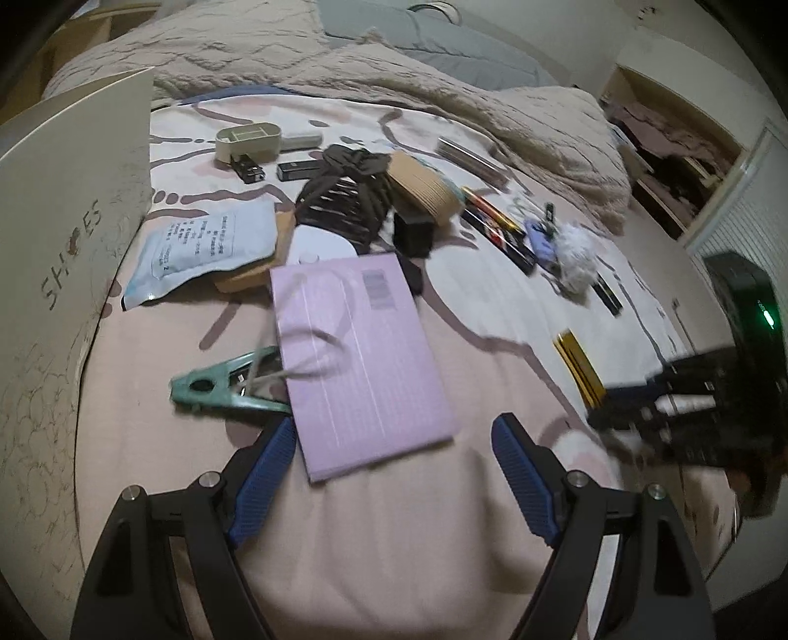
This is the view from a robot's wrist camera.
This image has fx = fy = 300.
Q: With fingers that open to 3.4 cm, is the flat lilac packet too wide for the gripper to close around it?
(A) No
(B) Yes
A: B
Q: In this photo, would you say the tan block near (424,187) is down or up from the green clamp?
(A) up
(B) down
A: A
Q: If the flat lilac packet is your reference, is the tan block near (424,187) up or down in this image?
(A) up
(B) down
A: A
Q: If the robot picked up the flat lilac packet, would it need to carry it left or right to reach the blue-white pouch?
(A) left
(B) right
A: A
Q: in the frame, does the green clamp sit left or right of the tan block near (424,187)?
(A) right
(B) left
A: B
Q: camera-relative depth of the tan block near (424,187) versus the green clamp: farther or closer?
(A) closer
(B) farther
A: B
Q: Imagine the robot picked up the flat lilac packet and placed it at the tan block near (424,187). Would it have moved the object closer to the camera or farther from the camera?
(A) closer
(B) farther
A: B
